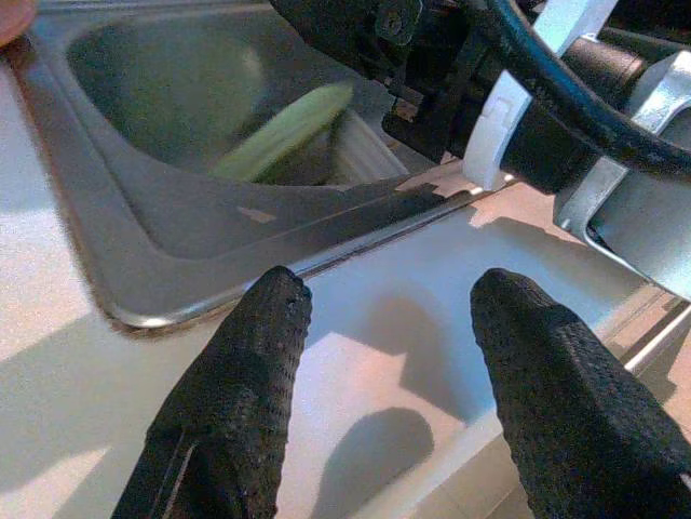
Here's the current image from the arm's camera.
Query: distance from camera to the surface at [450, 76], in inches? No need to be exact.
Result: 5
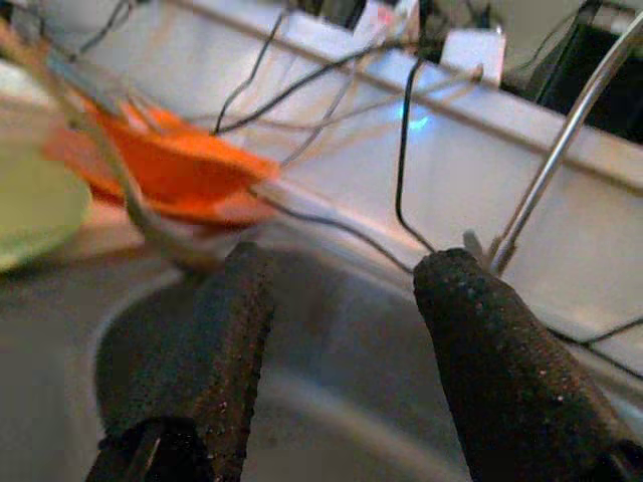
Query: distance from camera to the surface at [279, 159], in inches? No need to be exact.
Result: 21
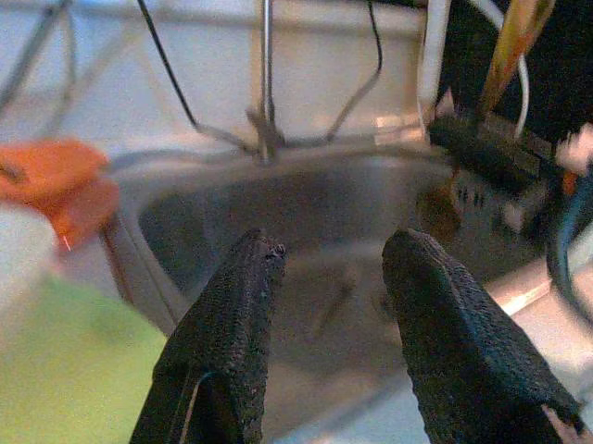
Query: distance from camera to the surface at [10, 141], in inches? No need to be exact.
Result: 17
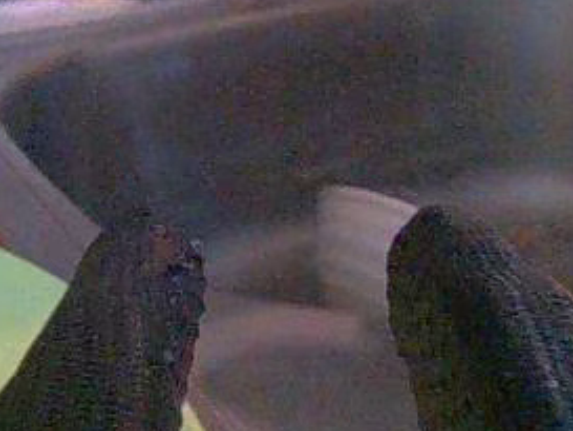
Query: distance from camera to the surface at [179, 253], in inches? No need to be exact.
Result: 4
